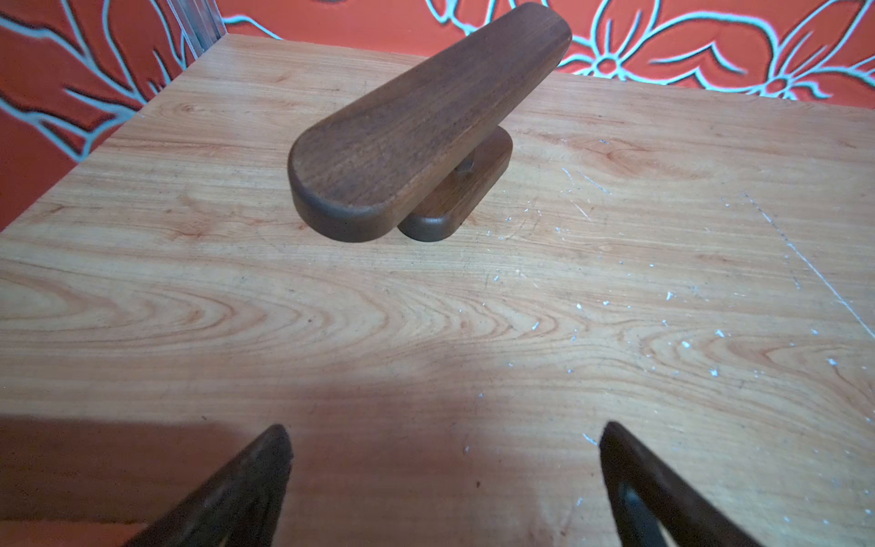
The arm's lateral step to align the jaws with the stand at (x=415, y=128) is 13 millimeters to the left.
The z-distance from the camera to the stand is 143 millimeters.
